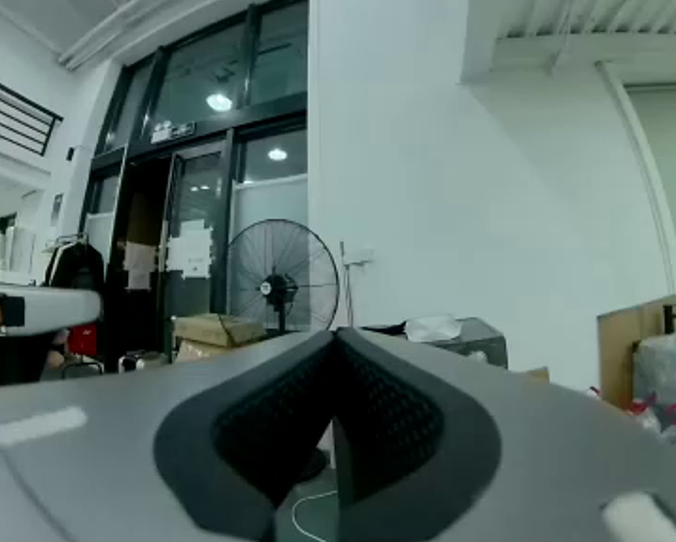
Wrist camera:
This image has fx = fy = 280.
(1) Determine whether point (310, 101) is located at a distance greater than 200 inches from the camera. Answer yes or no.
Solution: no
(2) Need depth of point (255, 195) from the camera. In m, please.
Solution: I'd say 2.335 meters.
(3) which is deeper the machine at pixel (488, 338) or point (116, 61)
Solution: Point (116, 61), it's more distant.
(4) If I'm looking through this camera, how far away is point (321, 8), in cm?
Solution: About 191.3 centimeters from the camera.
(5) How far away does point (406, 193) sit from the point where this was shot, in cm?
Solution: I'd estimate 167.7 centimeters.
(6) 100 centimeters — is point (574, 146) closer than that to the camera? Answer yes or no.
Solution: no
